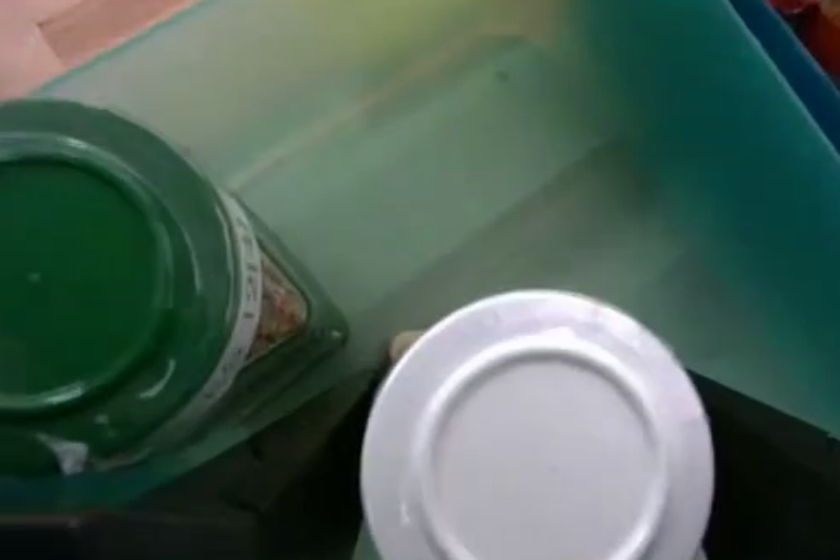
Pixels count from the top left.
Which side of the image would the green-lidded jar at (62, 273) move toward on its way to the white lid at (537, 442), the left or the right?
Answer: Right.
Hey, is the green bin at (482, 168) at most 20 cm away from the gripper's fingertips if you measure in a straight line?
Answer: Yes.
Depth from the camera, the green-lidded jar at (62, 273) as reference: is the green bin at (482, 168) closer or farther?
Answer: Farther.
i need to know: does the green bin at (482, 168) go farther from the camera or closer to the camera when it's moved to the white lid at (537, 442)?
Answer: Closer.
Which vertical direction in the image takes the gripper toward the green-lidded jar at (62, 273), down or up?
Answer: Up.
